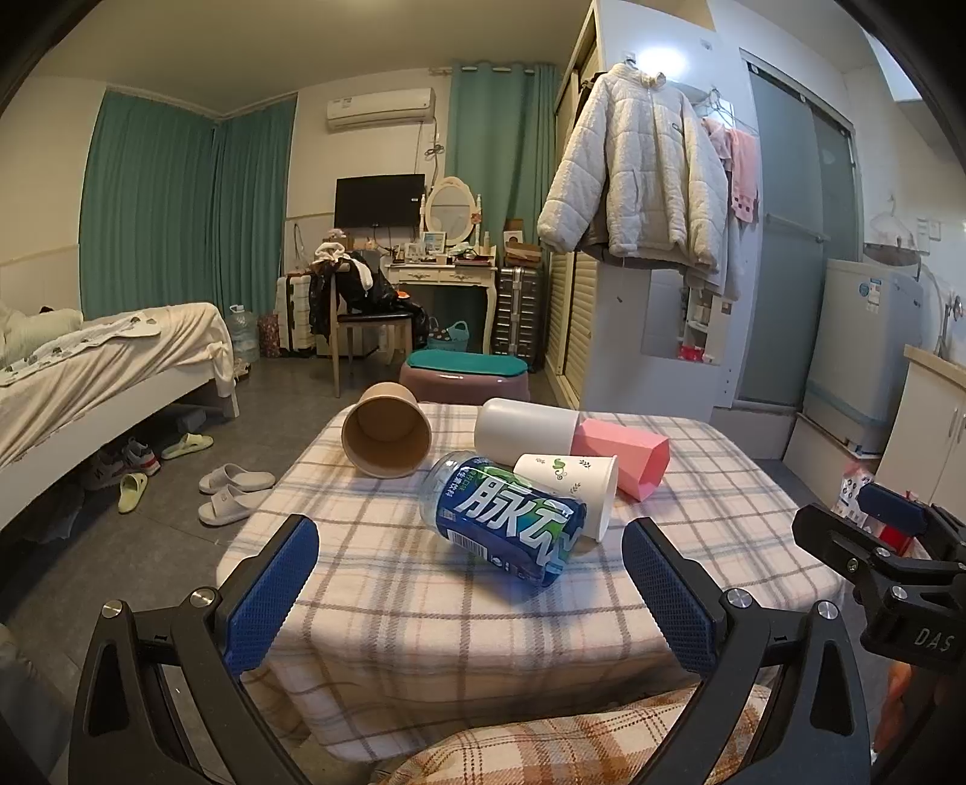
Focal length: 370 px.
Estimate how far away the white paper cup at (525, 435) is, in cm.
37.4
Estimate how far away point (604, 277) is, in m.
1.224
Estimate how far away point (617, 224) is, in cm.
95.3
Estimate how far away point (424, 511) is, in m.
0.270
